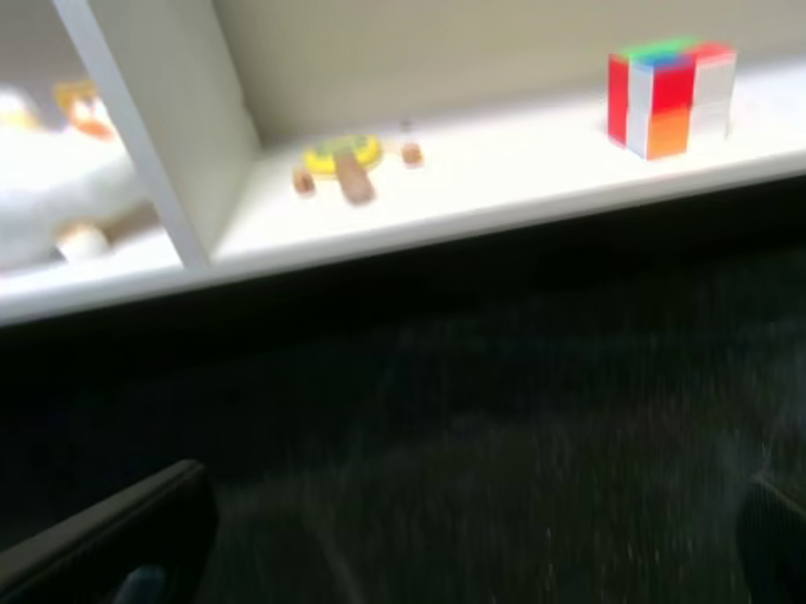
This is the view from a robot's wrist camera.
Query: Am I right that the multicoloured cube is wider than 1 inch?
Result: yep
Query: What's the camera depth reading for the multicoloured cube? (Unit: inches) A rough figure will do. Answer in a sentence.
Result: The camera's distance to the multicoloured cube comes out to 11 inches.
